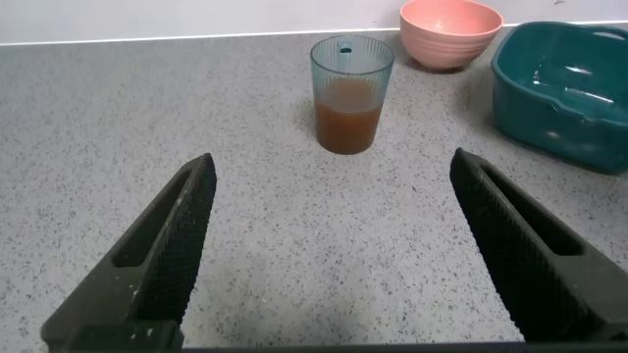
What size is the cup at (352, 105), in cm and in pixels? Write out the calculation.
Real size ~ 13.1 cm
Endpoints: (352, 35), (352, 153)
Apparent size = 153 - 35 = 118 px
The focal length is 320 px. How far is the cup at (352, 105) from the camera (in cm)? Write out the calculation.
Distance from the camera = focal length * real size / apparent size = 320 * 13.1 / 118 = 35.5 cm
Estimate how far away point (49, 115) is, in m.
0.442
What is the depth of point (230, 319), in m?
0.248
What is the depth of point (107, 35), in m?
0.600
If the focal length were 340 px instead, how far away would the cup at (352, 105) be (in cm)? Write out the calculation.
Distance from the camera = focal length * real size / apparent size = 340 * 13.1 / 118 = 37.7 cm
